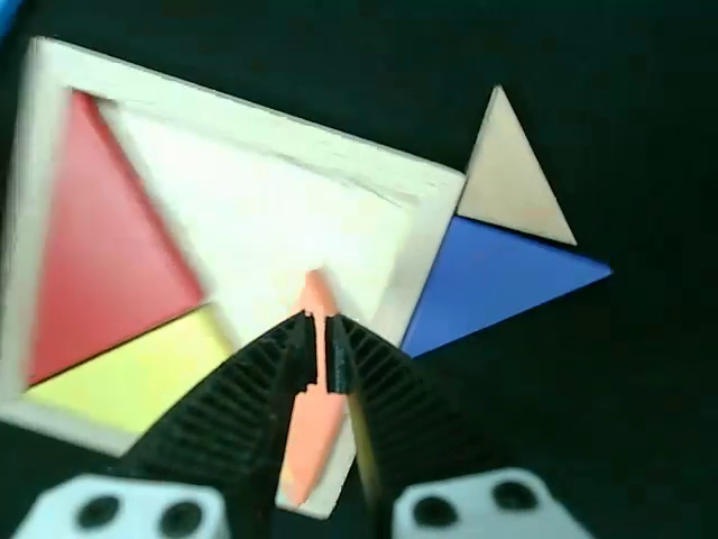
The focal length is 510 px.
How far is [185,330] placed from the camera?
16.2 centimetres

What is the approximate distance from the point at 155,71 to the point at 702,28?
0.473 feet

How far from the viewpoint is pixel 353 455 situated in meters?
0.168

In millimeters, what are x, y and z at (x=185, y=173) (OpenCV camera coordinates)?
(-49, -26, 149)

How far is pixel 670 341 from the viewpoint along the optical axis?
154 millimetres

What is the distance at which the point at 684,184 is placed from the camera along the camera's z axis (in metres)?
0.140

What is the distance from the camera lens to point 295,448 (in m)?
0.167

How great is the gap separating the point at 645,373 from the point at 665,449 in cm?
3.0

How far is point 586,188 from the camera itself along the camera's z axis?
0.142 meters

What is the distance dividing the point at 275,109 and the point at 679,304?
0.426 feet

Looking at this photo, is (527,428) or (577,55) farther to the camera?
(527,428)

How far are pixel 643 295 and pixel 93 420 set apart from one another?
0.591ft

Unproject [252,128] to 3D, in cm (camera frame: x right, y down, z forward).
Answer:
(-2.8, -3.7, 14.3)

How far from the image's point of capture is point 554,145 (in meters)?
0.139

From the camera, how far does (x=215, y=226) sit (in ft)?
0.502

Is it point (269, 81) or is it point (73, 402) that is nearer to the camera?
point (269, 81)

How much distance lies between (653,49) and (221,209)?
0.124m

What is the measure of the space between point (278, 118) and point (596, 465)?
0.489 feet

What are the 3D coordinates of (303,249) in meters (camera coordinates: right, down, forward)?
(-0.015, -0.004, 0.153)

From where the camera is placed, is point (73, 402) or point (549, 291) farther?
point (73, 402)

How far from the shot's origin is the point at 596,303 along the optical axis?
15.2 centimetres
